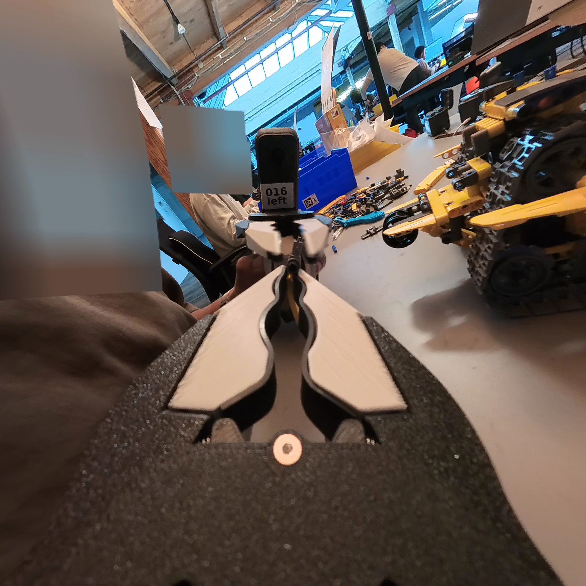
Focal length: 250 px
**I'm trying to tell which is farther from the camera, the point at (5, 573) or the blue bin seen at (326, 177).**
blue bin seen at (326, 177)

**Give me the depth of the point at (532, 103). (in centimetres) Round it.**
13

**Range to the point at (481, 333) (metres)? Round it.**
0.18

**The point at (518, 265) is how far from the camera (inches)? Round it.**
7

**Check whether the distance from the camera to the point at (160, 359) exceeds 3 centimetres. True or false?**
true

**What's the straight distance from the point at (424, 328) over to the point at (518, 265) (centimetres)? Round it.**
7

